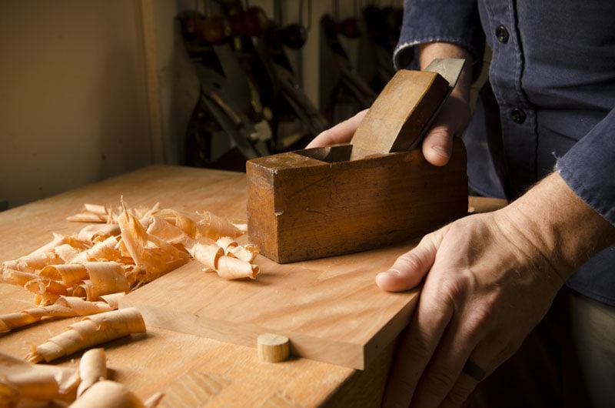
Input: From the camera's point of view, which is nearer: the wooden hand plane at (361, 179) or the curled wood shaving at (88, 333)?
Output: It looks like the curled wood shaving is nearer.
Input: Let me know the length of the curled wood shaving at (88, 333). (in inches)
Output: Maybe 3.3 inches.
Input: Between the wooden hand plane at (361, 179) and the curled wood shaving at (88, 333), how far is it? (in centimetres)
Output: The distance is about 25.1 centimetres.
